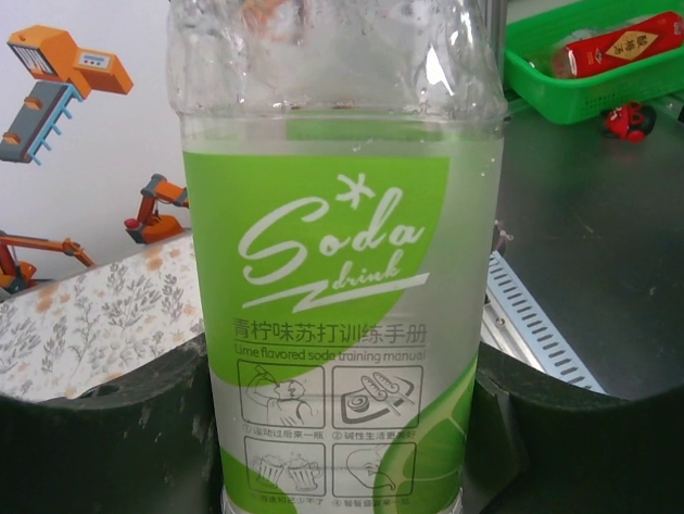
Distance of the bottle at (336, 268) from camera < 90 millimetres? Return a boolean.
Answer: True
what is distance of point (452, 197) to the camera
(in mm)
Answer: 66
How much is the distance from the bottle at (336, 268) to point (444, 291) in mm?
Answer: 19
How distant is point (514, 234) from point (325, 267) in mm?
Answer: 584
Find the depth of point (68, 183). (in mm)
Answer: 704
Looking at this photo, what's the depth of point (325, 267) in mm?
Answer: 67
Depth reading at point (514, 234) in mm?
Answer: 597
How far into the scene is point (444, 291), counting from the camera in mm?
Answer: 71
